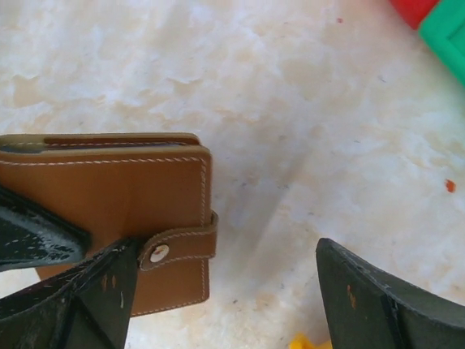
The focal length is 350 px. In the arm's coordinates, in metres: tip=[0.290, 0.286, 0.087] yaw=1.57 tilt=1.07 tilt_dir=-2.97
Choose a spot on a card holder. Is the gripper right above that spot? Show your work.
Card holder: at (125, 183)
Spot straight below the gripper: (263, 250)
Offset right in the picture ≈ -0.026 m
Offset up in the picture ≈ 0.020 m
Picture right, in the arm's axes = (cos(yaw), sin(yaw)) = (cos(1.57), sin(1.57)) = (0.001, 1.000)
Picture up, in the arm's axes = (-sin(yaw), cos(yaw)) = (-1.000, 0.001)
Move = offset right × picture right + offset up × picture up = -0.026 × (0.001, 1.000) + 0.020 × (-1.000, 0.001) = (-0.020, -0.026) m
Target = tip + move = (0.290, 0.286) + (-0.020, -0.026) = (0.270, 0.260) m
Length of the move = √((-0.020)² + (-0.026)²) = 0.033 m
Lined up (within 0.02 m)? 0.033 ≥ 0.02, so no
